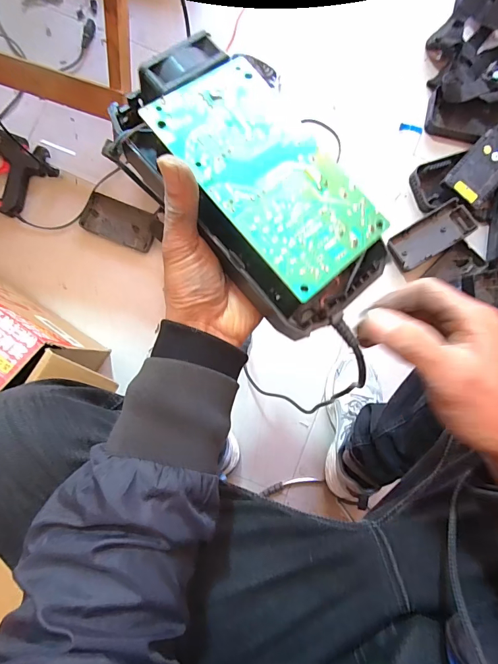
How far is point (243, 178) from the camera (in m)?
0.240
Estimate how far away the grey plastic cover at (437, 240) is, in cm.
80.4
